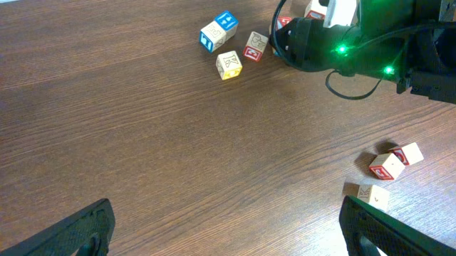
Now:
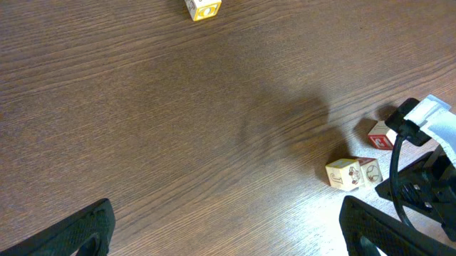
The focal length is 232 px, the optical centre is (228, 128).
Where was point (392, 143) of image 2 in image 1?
[390, 173]
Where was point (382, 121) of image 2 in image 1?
[382, 154]
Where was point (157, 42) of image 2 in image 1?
[197, 94]
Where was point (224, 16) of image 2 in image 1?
[244, 75]
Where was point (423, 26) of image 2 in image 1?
hidden
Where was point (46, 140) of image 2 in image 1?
[117, 162]
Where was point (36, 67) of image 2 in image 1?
[116, 112]
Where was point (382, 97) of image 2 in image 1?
[380, 134]
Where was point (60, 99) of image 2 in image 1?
[129, 134]
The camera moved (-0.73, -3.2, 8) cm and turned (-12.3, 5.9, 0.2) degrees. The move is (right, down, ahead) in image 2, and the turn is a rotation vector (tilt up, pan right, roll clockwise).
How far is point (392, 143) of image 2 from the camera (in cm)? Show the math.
Same point in image 1: (390, 173)
Lens distortion: small
Without the rotation = (390, 173) rotated by (12.3, -5.9, -0.2) degrees = (354, 121)
Parallax in x = 354 − 392 = -38 px
Pixels from centre = 354 − 228 = 126 px
Depth = (focal length × move right − pixels from centre × move ahead) / parallax = (232 × (-0.73) − 126 × 8) / (-38) = (-169.36 − 1008) / (-38) = -1177.36 / (-38) = 31.0 cm
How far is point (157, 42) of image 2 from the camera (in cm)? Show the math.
Same point in image 1: (197, 94)
Lens distortion: small
Without the rotation = (197, 94) rotated by (12.3, -5.9, -0.2) degrees = (169, 39)
Parallax in x = 169 − 157 = 12 px
Pixels from centre = 169 − 228 = -59 px
Depth = (focal length × move right − pixels from centre × move ahead) / parallax = (232 × (-0.73) − (-59) × 8) / 12 = (-169.36 − (-472)) / 12 = 302.64 / 12 = 25.2 cm
